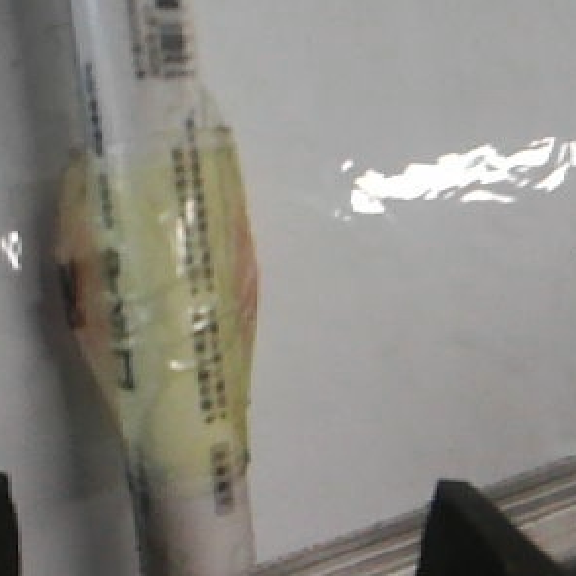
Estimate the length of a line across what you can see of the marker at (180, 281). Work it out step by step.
Real span ~ 2.6 cm
Edge pixels: (66, 301), (253, 269)
Span in the image = sqrt((253 - 66)**2 + (301 - 269)**2) = 190 px
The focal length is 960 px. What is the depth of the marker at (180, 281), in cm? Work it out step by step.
Distance from the camera = focal length * real span / span in the image = 960 * 2.6 / 190 = 13.1 cm
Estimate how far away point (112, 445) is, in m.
0.140
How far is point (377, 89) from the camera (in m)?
0.156
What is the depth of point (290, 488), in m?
0.153
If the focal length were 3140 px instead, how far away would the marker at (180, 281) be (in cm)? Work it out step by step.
Distance from the camera = focal length * real span / span in the image = 3140 * 2.6 / 190 = 43.0 cm
